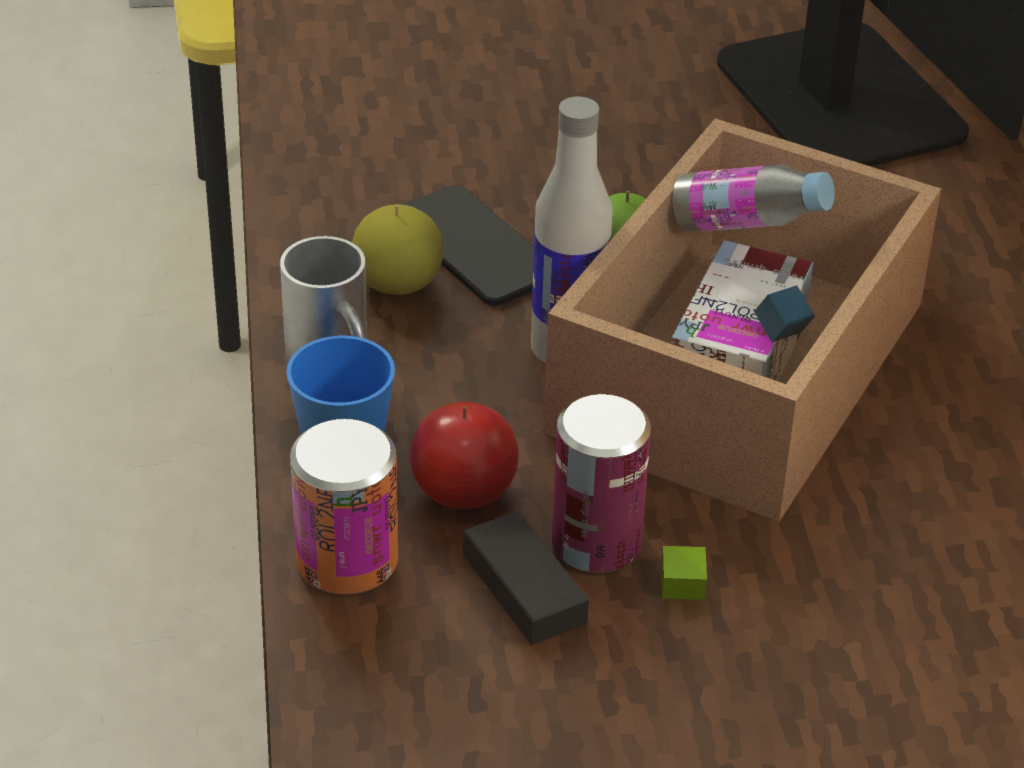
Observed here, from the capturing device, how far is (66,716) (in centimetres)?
239.3

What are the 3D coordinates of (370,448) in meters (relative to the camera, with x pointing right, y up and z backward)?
(-0.099, -0.045, -1.563)

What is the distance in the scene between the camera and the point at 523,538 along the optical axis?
5.308 ft

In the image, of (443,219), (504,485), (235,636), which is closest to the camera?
(504,485)

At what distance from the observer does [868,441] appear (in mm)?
1745

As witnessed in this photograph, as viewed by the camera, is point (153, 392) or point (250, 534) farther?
point (153, 392)

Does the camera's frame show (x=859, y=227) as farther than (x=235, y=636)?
No

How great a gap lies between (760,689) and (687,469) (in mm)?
208

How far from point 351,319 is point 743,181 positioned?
328 millimetres

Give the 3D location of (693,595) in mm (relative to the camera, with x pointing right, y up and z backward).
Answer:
(131, -152, -1609)

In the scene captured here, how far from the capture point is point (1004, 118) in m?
1.84

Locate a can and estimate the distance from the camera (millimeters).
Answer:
[345, 506], 1546 millimeters

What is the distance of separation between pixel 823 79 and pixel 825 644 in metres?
0.68

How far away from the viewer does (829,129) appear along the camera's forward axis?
2.06 meters

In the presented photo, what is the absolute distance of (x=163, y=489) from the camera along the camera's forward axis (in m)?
2.66

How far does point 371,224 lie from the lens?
6.025 feet

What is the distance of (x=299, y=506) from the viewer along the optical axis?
61.70 inches

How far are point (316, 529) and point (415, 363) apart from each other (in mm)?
273
